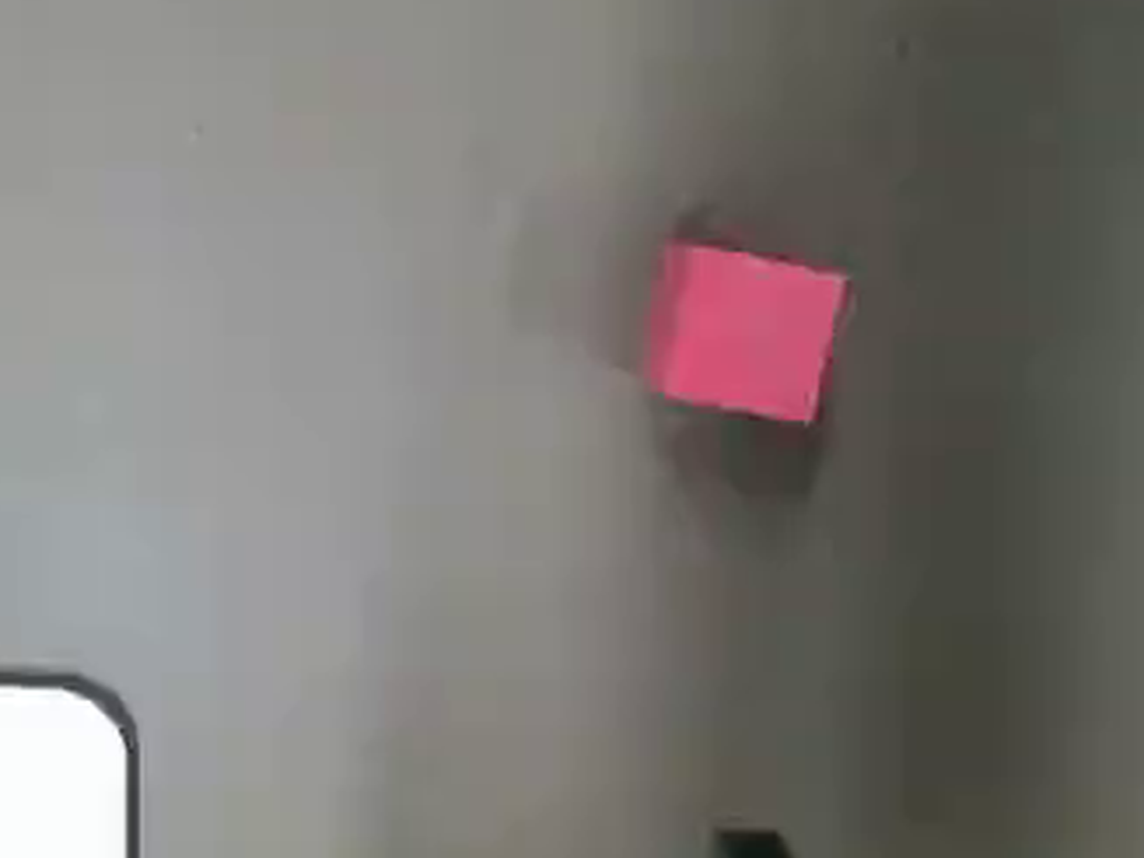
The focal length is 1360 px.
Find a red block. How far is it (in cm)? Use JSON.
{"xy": [739, 323], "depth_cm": 53.1}
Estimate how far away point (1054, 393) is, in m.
0.597
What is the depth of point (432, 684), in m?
0.623
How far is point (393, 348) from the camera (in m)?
0.600
